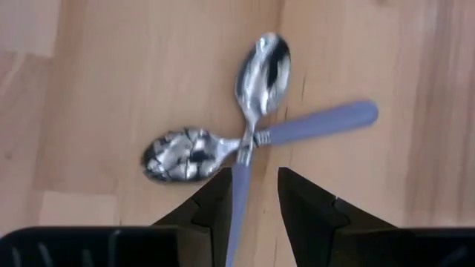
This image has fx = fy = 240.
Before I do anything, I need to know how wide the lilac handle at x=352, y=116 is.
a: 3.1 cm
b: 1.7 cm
b: 1.7 cm

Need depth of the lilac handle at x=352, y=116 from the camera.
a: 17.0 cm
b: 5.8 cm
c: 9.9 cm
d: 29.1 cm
a: 17.0 cm

